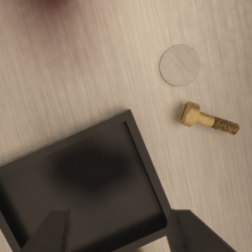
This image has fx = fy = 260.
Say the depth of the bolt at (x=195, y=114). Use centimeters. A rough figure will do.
roughly 17 centimeters
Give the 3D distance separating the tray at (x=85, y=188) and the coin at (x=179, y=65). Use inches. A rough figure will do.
roughly 4 inches
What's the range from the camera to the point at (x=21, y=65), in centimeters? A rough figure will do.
roughly 16 centimeters
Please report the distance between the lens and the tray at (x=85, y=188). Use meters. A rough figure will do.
roughly 0.17 meters
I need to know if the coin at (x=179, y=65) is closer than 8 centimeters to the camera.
nope
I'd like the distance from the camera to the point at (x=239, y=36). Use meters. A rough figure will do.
roughly 0.18 meters
